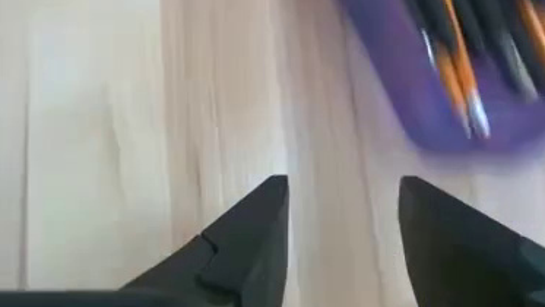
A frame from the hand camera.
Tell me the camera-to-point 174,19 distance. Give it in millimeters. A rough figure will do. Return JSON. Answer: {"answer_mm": 176}
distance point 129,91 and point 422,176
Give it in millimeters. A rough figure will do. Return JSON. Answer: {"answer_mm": 123}
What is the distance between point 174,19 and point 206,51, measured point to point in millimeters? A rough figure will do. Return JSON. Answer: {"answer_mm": 17}
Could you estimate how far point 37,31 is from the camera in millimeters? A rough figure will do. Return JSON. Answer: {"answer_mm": 161}
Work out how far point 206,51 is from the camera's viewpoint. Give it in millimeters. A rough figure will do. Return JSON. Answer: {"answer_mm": 178}
